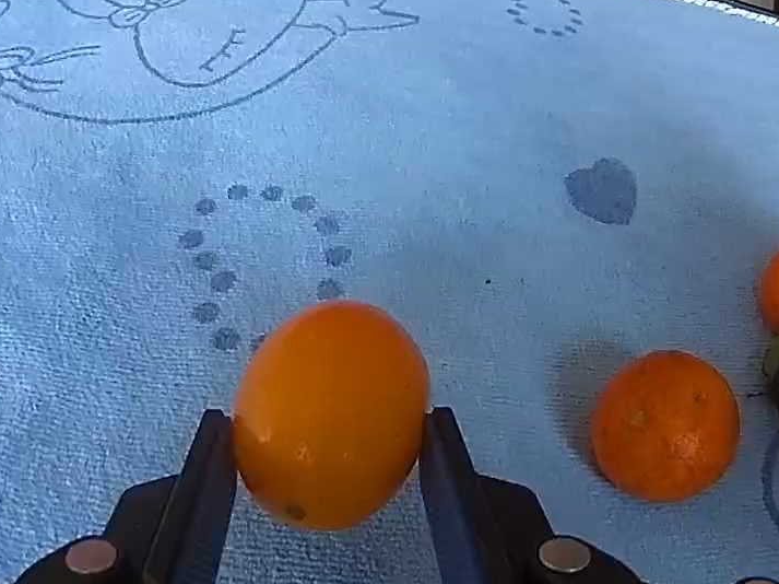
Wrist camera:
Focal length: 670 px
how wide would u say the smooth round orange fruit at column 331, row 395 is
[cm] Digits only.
3.3
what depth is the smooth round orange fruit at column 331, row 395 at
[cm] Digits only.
11.1
